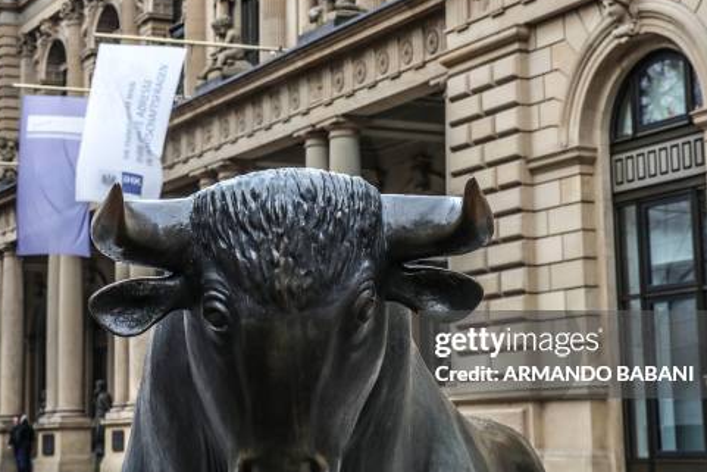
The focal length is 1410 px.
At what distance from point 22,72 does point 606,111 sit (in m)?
34.0

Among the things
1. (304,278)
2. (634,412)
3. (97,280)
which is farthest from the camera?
(97,280)

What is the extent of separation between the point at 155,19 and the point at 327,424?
37655 mm

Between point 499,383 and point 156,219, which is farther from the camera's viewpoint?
point 499,383

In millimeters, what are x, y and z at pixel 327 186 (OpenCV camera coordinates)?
(-45, -85, 2415)

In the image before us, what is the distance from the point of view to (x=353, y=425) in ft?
8.24

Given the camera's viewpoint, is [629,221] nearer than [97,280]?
Yes

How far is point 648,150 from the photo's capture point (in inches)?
740

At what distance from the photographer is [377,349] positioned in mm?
2535

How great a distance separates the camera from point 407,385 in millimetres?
2900

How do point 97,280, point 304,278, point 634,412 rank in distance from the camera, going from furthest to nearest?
point 97,280, point 634,412, point 304,278

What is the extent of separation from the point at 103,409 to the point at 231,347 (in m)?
35.6

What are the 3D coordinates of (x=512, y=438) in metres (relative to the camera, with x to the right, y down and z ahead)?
(0.45, 0.57, 3.99)

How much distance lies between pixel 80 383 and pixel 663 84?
76.4 feet

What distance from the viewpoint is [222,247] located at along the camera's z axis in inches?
94.9

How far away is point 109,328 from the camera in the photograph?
2627 millimetres

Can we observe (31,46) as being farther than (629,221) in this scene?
Yes

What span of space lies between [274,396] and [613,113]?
1745cm

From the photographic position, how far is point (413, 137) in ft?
91.6

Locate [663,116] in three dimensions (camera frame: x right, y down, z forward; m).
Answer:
(4.06, -1.56, 18.54)

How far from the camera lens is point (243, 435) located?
2345 mm

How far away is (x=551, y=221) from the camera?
770 inches

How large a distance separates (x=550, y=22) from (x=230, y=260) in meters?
17.8
